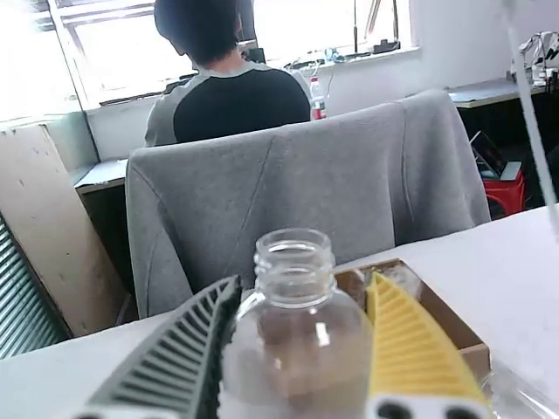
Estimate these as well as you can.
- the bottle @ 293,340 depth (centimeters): 10
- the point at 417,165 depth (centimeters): 57
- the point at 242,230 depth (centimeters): 54
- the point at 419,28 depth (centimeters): 278
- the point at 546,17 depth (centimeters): 254
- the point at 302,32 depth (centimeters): 278
